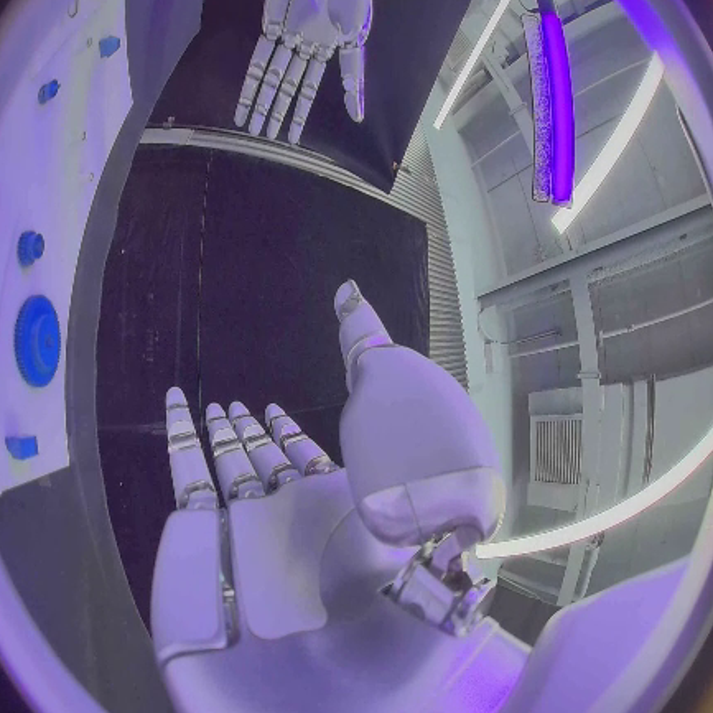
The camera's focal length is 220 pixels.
Question: What's the front-to-back distance from point (177, 140) to point (526, 376), relative to the camera? In millimeters, please. Answer in a sentence.
Answer: Relative to point (177, 140), point (526, 376) is further back by 1377 millimeters.

Question: Can you estimate how far point (196, 287) is from point (394, 308)? In millimeters, please. Answer in a sentence.
Answer: The straight-line distance between point (394, 308) and point (196, 287) is 827 millimeters.

Question: Let me know how far beyond point (183, 292) point (394, 308) sits along the viewing direction. In millimeters, please. Answer in a sentence.
Answer: From the camera, point (394, 308) is more distant than point (183, 292) by 412 millimeters.

Question: What's the depth to point (173, 147)? In millimeters, please. Answer in a sentence.
Answer: Seen from the camera, point (173, 147) lies at a depth of 496 millimeters.

